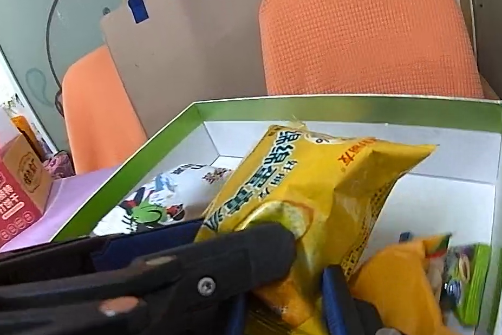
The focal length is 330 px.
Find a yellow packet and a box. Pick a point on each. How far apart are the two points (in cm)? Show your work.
Yellow packet: at (320, 185), depth ≈ 11.0 cm
Box: at (459, 193), depth ≈ 21.5 cm
Gap in the image plane ≈ 11.3 cm
Depth gap = 21.5 - 11.0 = 10.5 cm
Total distance = √(gap in the image plane² + depth gap²) = √(11.3² + 10.5²) = 15.4 cm
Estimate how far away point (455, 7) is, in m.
0.43
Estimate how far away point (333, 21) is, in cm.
49.6
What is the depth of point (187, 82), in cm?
70.6
